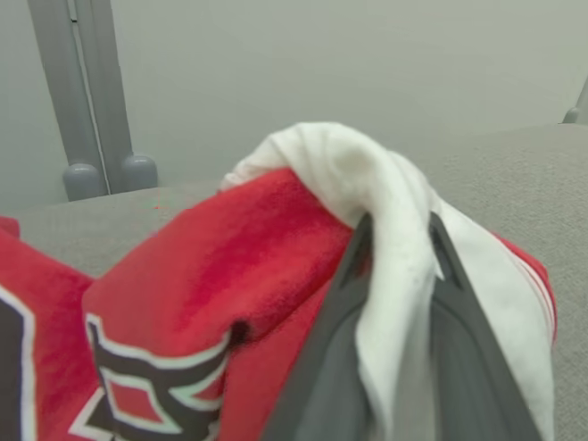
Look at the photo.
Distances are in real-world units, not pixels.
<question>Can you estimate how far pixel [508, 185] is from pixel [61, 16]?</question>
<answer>It comes to 49 centimeters.</answer>
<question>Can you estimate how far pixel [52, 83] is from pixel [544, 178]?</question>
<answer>It comes to 54 centimeters.</answer>
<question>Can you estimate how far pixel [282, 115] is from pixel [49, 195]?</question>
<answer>It comes to 31 centimeters.</answer>
